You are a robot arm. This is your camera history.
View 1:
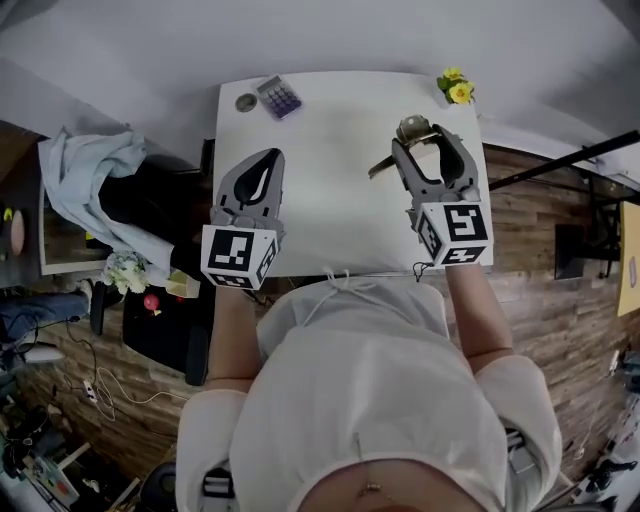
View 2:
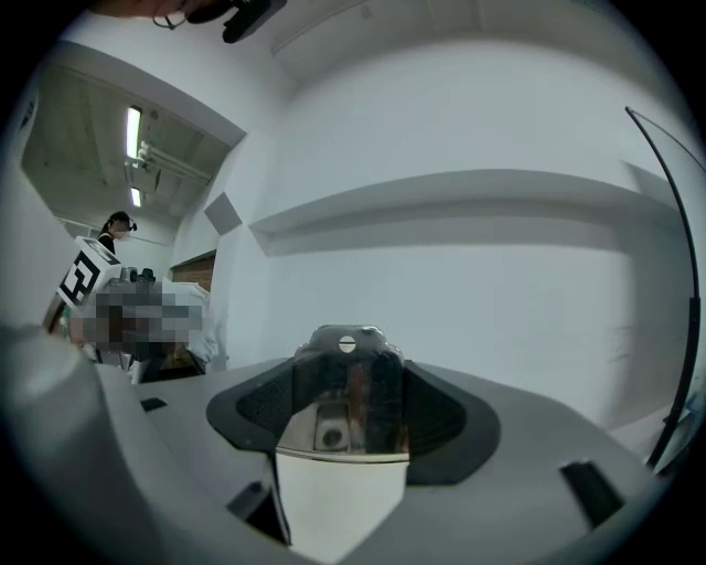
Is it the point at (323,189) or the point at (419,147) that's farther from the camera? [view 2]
the point at (323,189)

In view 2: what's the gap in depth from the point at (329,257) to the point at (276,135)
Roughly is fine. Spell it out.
twenty centimetres

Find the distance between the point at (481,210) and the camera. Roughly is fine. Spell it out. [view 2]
forty-seven centimetres

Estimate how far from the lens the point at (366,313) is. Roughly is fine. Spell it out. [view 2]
sixty-one centimetres

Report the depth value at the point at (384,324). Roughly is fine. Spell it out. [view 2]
fifty-seven centimetres

